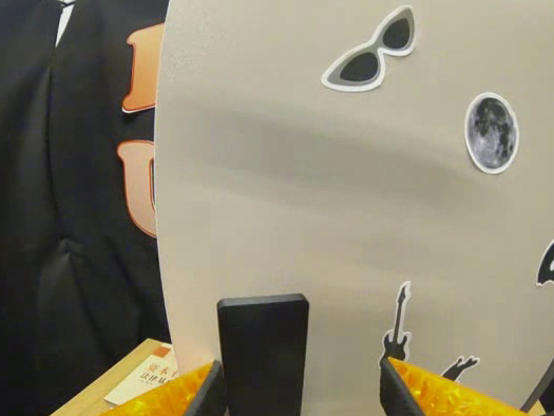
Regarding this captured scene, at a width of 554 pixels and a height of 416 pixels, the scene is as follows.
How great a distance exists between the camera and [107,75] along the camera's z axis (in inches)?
30.94

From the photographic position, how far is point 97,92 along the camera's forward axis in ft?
2.604

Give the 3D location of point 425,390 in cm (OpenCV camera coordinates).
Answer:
(5.8, 8.3, 11.0)

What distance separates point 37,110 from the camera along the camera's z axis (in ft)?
2.569

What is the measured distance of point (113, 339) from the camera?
2.831 ft

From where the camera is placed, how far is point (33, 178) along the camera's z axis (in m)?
0.781

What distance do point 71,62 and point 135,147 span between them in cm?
42.0

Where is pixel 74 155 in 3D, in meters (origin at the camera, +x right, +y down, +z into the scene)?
(-0.551, -0.167, 0.815)

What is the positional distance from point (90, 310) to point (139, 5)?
987 millimetres

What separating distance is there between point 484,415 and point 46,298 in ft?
3.355

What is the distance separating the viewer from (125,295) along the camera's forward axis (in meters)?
0.855

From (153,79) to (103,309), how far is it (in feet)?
2.330

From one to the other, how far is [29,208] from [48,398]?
66.9cm

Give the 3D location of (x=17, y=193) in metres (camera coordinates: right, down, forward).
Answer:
(-0.712, -0.055, 0.749)

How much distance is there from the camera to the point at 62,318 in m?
0.800

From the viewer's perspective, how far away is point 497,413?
0.261 feet

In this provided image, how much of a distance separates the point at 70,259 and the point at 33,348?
343 millimetres

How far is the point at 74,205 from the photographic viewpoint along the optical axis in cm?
82.2
